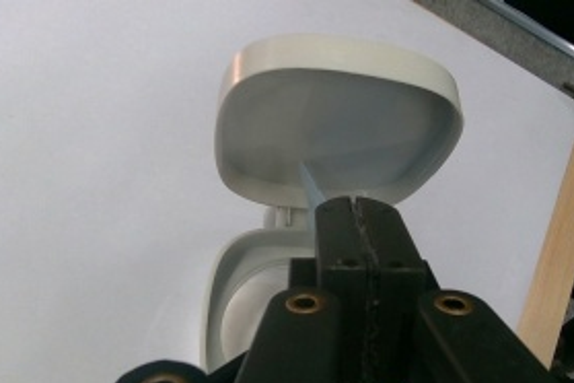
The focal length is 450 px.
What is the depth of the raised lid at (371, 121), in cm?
13.4
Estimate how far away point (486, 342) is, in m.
0.069
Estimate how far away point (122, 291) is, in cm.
25.4
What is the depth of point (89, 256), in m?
0.256
